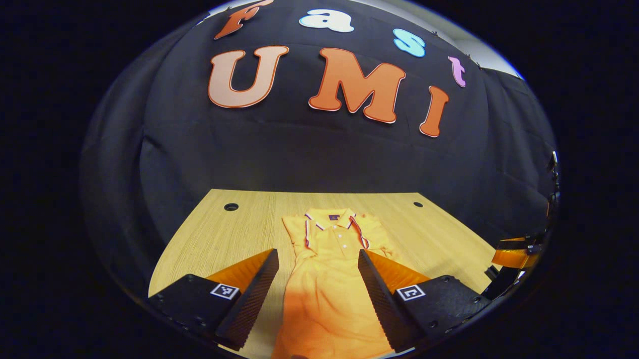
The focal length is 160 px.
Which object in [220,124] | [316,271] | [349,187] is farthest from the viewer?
[349,187]

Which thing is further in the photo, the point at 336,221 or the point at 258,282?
the point at 336,221

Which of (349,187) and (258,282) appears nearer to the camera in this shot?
(258,282)

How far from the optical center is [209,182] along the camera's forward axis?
0.58 meters

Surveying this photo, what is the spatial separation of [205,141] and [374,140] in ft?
2.25

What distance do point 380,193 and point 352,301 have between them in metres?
0.62

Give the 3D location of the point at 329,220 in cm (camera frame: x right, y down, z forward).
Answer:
(3.4, 15.4, 50.9)

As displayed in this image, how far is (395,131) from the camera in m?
0.61

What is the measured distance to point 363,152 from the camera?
65.2 centimetres

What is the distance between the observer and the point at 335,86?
1.613ft

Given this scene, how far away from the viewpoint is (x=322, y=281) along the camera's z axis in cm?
28.5

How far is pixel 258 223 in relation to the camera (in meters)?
0.46

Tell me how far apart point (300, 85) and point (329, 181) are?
1.516 feet

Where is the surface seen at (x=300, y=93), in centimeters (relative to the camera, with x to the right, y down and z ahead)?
(-6.8, -34.8, 49.6)

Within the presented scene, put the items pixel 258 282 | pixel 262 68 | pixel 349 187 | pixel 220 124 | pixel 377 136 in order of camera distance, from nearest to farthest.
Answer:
pixel 258 282, pixel 262 68, pixel 220 124, pixel 377 136, pixel 349 187

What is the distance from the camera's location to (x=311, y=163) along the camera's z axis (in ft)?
2.11

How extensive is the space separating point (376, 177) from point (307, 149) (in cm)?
35.2

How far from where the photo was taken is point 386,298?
64 millimetres

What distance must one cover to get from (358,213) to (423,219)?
0.30 meters

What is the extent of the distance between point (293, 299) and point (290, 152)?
0.55 meters

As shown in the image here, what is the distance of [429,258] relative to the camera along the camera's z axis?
0.35 metres

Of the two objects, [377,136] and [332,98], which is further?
[377,136]

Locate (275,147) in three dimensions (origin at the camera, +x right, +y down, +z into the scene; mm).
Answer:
(-168, -139, 588)
